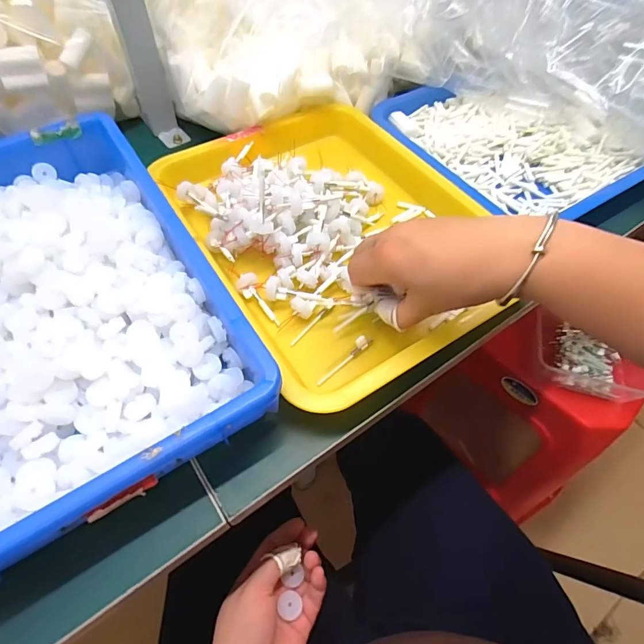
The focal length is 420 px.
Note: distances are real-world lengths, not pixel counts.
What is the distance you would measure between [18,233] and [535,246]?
0.376 metres

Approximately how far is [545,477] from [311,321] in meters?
0.547

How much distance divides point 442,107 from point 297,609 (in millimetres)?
567

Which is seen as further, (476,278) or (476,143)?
(476,143)

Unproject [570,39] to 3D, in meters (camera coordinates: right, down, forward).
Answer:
(0.279, -0.317, 0.472)

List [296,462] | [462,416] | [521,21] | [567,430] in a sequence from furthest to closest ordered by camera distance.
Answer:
1. [462,416]
2. [567,430]
3. [521,21]
4. [296,462]

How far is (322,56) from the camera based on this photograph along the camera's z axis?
48.1 cm

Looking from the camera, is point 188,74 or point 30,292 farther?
point 188,74

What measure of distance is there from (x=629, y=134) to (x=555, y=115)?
8.8 centimetres

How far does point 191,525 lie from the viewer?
276 mm

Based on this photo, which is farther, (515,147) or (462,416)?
(462,416)

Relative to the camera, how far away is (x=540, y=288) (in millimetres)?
250

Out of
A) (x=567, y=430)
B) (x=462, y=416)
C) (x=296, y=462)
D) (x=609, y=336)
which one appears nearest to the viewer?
(x=609, y=336)

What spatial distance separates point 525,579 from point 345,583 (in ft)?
0.680

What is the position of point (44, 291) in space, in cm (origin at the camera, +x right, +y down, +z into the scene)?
(-21.3, -2.4, 32.2)

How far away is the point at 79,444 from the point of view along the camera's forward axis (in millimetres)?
276

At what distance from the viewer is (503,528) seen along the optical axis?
48.5 centimetres

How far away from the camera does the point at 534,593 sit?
439mm

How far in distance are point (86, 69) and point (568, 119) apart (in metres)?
0.550

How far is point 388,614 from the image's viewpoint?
0.412m

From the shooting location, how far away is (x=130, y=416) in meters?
0.284

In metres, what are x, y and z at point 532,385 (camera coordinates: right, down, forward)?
(0.313, 0.094, 0.623)

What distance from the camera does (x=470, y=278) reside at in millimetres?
268
